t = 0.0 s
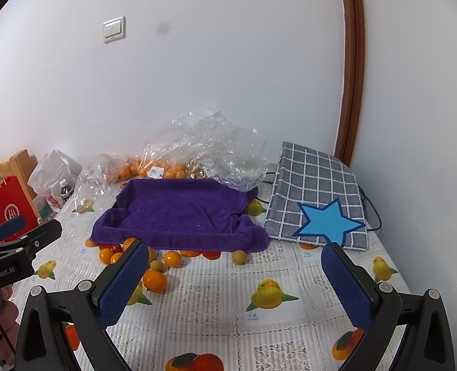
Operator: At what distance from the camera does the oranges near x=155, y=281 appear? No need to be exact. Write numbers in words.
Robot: Thirty centimetres
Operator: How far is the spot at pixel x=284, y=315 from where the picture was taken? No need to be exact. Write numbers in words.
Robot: Twenty-seven centimetres
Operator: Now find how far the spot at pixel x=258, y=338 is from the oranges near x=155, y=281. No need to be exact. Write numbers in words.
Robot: Nineteen centimetres
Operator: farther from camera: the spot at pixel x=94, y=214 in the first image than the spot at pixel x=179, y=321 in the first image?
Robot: Yes
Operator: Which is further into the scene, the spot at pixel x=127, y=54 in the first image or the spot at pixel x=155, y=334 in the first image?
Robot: The spot at pixel x=127, y=54 in the first image
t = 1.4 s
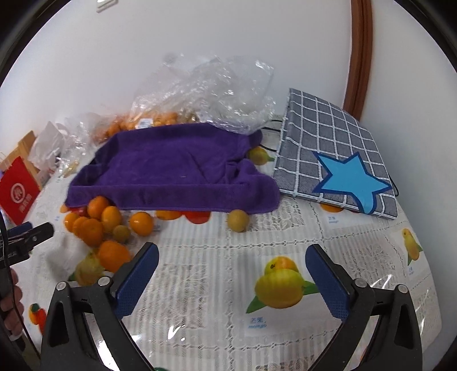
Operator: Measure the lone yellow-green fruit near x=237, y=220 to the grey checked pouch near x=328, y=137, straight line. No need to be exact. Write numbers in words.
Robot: Twenty-eight centimetres
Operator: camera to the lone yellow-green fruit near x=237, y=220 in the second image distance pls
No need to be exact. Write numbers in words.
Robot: Twenty-one centimetres
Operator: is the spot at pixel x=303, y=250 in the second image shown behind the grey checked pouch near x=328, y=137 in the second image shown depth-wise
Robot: No
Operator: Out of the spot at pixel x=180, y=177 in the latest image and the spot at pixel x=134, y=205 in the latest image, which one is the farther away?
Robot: The spot at pixel x=180, y=177 in the latest image
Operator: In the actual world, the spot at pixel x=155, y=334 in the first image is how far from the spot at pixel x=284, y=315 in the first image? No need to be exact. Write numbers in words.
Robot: Twenty-one centimetres
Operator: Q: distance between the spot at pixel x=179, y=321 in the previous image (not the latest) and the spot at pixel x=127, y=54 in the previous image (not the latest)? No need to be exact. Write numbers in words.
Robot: Seventy-five centimetres
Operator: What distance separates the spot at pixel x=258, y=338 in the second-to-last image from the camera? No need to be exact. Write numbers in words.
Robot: Twenty-four centimetres
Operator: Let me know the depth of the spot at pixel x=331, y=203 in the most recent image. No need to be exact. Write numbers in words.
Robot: Twenty-three centimetres
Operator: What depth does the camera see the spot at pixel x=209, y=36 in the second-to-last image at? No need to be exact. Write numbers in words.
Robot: Fifty-one centimetres
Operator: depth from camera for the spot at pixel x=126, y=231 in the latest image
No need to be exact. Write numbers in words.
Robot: Twenty centimetres
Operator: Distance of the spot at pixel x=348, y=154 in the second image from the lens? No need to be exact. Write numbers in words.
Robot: Thirty centimetres
